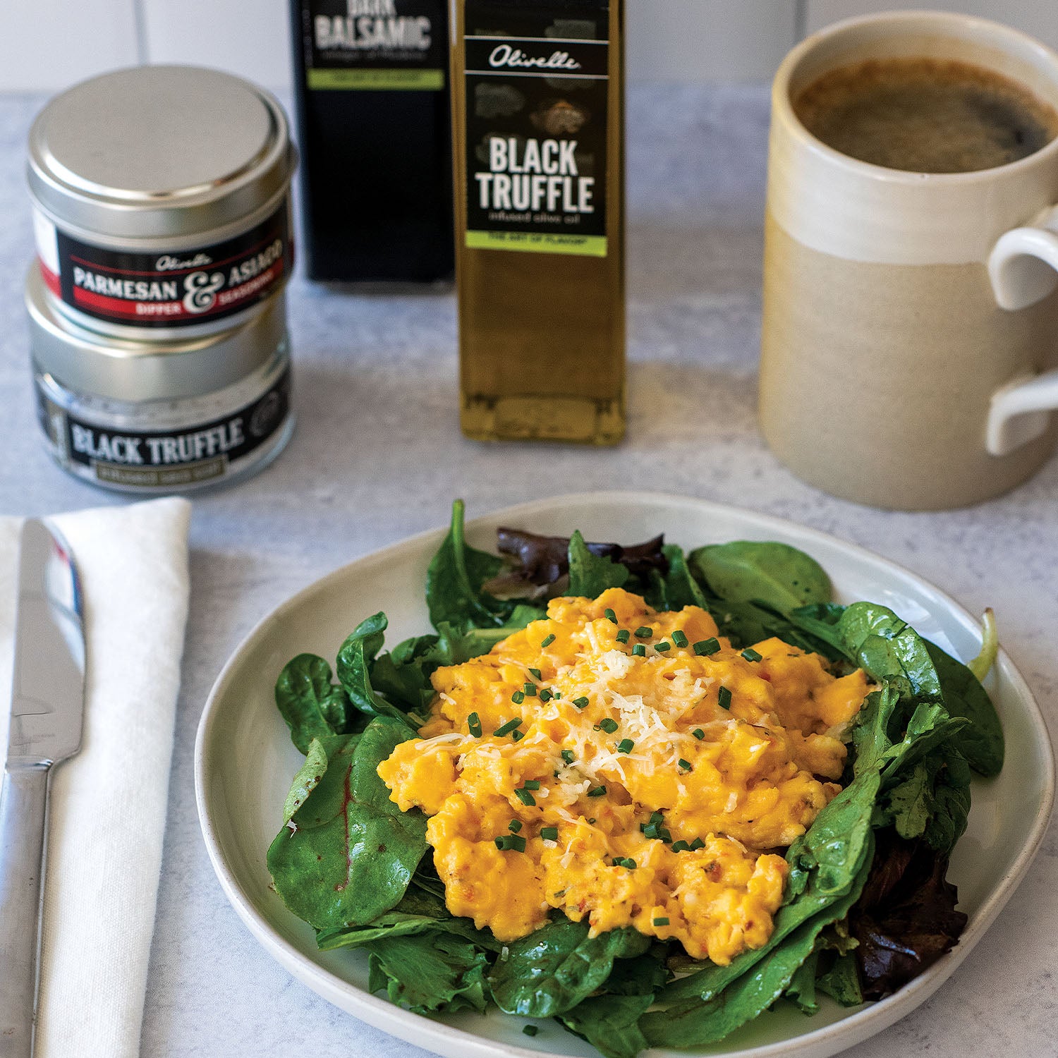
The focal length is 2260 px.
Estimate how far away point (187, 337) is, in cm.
63.5
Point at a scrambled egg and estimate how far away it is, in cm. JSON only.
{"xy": [628, 774], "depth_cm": 53.8}
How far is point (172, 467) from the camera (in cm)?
66.2
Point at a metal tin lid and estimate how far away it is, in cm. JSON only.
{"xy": [159, 152], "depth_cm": 62.0}
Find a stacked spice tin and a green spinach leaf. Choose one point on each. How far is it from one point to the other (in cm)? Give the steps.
Stacked spice tin: pixel (162, 276), depth ≈ 61.9 cm
Green spinach leaf: pixel (805, 886), depth ≈ 52.6 cm
Difference in the image plane ≈ 22.4 cm
Depth difference = 61.9 - 52.6 = 9.3 cm
Straight-line distance = sqrt(difference in the image plane^2 + depth difference^2) = sqrt(22.4^2 + 9.3^2) = 24.3 cm
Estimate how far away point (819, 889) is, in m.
0.52
